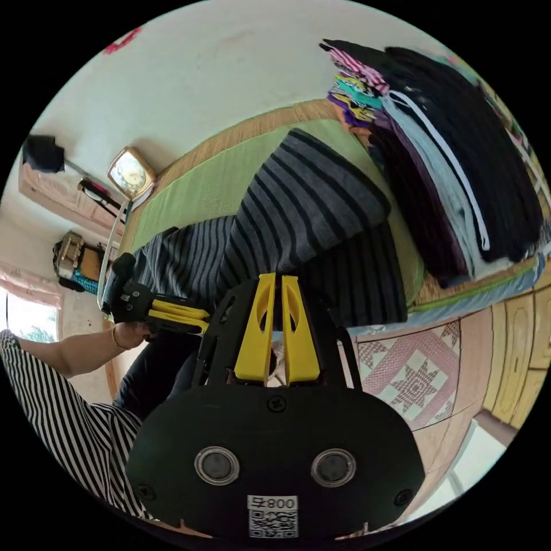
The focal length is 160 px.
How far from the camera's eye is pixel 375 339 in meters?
0.70

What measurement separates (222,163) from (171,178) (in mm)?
386

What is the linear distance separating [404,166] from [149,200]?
3.582ft

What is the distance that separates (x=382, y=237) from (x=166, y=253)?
1.732 ft

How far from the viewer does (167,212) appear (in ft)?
1.77

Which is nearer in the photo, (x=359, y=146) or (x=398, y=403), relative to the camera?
(x=359, y=146)

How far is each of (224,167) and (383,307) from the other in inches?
24.16

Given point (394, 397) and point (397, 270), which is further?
point (394, 397)

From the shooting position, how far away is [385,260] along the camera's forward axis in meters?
0.24

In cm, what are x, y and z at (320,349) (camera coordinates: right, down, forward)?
(1.9, 3.1, 6.8)

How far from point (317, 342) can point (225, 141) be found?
2.655ft

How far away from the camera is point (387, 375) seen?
63.5 centimetres

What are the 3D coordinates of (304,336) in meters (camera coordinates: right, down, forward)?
(0.013, 0.027, 0.074)

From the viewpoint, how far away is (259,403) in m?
0.04

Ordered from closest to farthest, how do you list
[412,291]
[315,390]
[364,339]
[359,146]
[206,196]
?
[315,390] → [412,291] → [359,146] → [206,196] → [364,339]

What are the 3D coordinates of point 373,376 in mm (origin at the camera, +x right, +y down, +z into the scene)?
(493, 497, 664)

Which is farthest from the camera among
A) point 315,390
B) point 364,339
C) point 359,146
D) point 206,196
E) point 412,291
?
point 364,339

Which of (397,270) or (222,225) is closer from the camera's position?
(397,270)

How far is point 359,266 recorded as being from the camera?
0.816 feet

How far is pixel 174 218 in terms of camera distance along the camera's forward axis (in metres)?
0.50

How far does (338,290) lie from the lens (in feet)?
0.83

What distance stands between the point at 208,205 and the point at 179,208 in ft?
0.56

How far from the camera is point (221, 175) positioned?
1.501 ft
